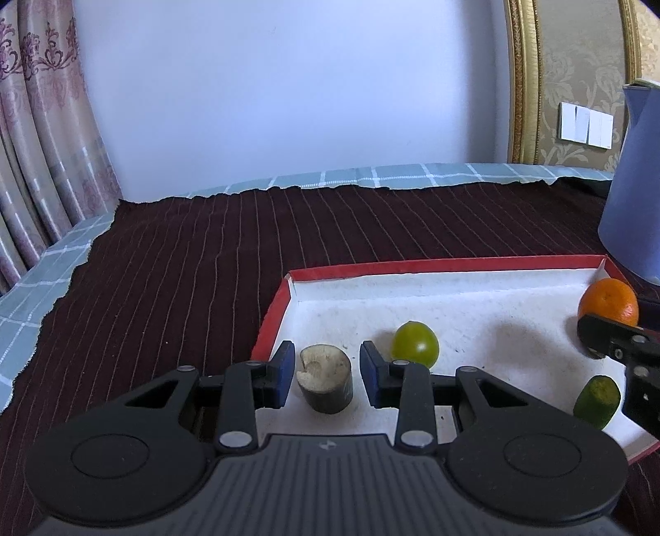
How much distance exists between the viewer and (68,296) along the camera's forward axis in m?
0.331

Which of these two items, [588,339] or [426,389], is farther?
[588,339]

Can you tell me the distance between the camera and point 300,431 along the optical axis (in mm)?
178

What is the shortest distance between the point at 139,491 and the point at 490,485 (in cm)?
6.6

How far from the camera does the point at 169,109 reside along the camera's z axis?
72.0cm

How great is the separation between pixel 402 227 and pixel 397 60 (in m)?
0.504

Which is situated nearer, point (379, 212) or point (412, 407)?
point (412, 407)

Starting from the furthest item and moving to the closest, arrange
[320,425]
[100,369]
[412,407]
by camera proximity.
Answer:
[100,369] → [320,425] → [412,407]

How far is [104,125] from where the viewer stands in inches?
29.72

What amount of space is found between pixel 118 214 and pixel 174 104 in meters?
0.410

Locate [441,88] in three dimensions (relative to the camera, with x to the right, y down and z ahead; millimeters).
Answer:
(273, -443, 602)

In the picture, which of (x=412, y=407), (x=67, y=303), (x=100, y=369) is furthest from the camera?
(x=67, y=303)

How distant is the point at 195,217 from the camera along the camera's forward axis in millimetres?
448

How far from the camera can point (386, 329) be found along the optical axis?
234 mm

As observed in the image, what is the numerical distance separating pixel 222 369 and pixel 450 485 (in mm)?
211

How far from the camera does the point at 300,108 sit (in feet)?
2.276

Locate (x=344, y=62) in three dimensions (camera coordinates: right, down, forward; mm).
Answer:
(41, -500, 605)

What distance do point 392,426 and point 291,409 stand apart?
67 millimetres

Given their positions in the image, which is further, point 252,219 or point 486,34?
point 486,34

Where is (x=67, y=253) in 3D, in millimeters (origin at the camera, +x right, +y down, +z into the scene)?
(-524, -42, 458)

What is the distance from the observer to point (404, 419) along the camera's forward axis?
6.8cm

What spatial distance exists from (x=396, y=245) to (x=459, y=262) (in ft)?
0.316

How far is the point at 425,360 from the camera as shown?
0.186m
